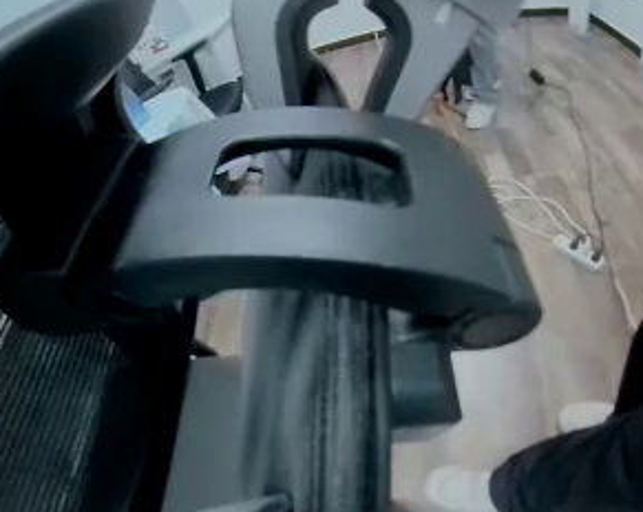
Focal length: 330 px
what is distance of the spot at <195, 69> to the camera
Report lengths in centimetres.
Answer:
around 197.4 centimetres
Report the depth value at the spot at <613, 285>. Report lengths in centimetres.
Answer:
around 95.1 centimetres
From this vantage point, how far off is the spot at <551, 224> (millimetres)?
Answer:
around 1187 millimetres
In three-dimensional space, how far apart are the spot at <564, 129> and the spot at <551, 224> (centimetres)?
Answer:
around 72.8 centimetres
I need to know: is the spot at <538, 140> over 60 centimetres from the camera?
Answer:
yes
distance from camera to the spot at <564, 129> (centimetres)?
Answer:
around 152.8 centimetres
